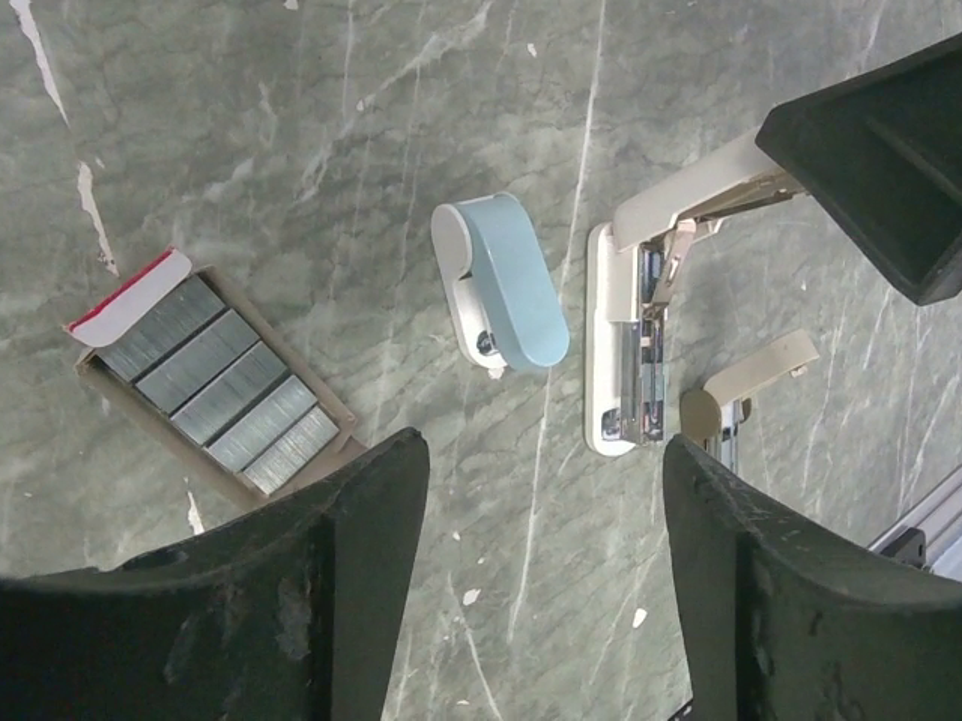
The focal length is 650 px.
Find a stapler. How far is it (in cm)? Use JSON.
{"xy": [498, 286], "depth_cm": 22.2}
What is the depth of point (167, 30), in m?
0.186
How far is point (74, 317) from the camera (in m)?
0.180
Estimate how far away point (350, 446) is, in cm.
23.3
